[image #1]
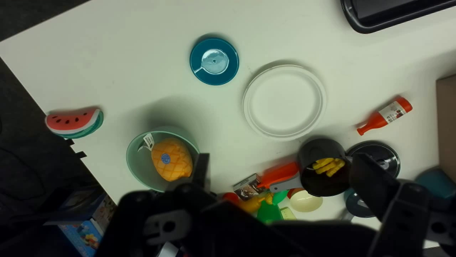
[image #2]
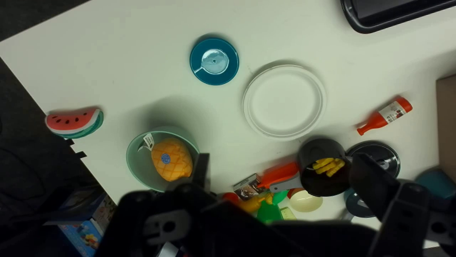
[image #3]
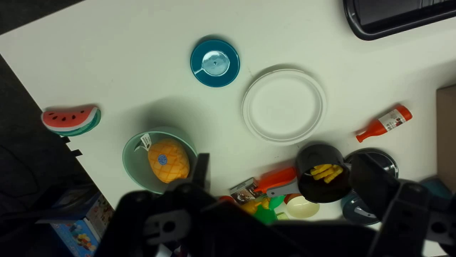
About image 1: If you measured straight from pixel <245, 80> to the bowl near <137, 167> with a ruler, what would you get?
30.5 centimetres
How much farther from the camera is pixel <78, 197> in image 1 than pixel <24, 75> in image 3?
56.0 centimetres
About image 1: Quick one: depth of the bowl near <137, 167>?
58.4 centimetres
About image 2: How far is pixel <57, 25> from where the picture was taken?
50.9 centimetres
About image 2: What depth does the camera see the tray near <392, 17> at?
44.6 centimetres
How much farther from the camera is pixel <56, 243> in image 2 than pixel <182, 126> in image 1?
51.7 centimetres
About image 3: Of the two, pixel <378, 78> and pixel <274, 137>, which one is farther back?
pixel <274, 137>
